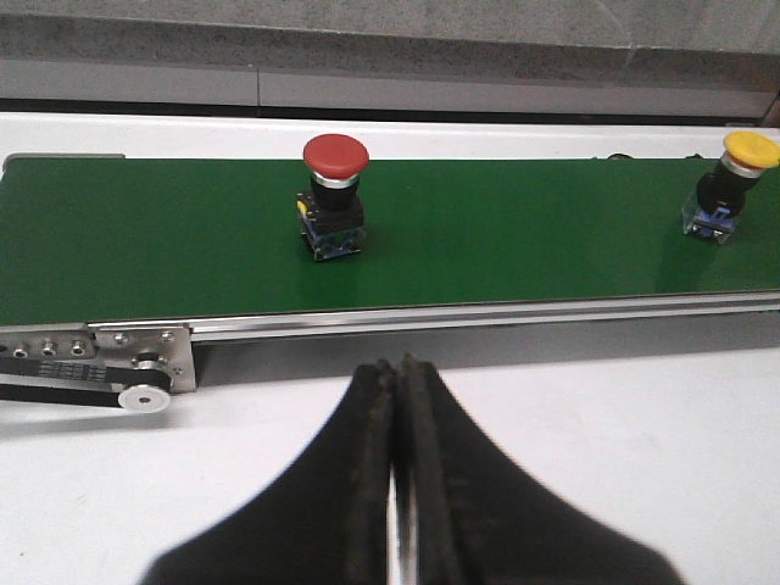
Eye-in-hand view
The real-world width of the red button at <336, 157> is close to 3.7 centimeters.
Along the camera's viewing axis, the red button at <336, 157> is 34.3 centimeters out.
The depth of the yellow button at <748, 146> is 39.4 centimeters.
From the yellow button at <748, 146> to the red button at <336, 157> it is 27.0 centimeters.
